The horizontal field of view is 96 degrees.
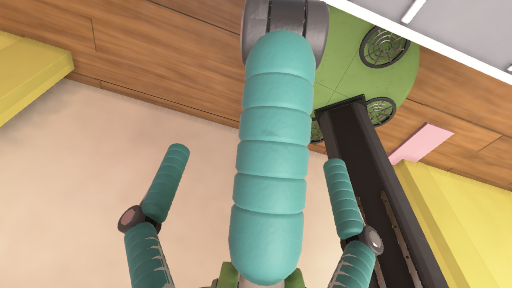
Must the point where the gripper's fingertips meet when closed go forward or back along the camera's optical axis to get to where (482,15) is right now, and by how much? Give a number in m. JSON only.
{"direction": "forward", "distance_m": 0.026}

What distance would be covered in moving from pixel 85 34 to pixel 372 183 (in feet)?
3.83

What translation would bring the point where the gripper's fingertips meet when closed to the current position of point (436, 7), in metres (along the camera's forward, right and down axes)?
(0.024, 0.117, -0.079)

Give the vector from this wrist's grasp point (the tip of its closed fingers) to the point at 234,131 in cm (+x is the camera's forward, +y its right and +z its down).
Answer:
(109.1, -11.7, -5.4)

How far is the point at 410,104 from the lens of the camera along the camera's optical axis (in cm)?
107.7

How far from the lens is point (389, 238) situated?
474 mm

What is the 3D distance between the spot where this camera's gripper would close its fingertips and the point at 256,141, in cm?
9.2

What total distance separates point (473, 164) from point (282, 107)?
5.946ft

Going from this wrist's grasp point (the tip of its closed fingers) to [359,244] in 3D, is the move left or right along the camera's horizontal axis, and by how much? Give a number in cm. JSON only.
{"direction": "right", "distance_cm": 4.6}

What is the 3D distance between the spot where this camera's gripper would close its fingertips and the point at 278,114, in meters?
0.09

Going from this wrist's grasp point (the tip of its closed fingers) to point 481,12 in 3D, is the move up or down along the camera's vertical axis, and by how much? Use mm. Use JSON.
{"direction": "up", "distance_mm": 76}

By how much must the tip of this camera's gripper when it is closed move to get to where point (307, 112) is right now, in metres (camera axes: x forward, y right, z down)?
(-0.088, 0.006, 0.007)

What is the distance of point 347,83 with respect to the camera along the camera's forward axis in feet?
2.48

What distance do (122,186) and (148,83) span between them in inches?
19.58

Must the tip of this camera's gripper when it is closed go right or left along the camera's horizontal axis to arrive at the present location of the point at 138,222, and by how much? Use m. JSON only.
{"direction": "left", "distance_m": 0.059}

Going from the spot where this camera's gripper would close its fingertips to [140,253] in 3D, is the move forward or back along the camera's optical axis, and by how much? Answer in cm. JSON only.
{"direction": "back", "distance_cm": 3.6}

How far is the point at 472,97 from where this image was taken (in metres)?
1.03

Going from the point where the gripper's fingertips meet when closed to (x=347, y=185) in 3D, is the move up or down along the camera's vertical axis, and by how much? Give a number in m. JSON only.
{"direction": "down", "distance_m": 0.036}

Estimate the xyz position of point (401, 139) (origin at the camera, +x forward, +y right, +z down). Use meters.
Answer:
(1.233, 0.777, -0.024)

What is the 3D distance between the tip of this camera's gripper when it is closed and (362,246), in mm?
80
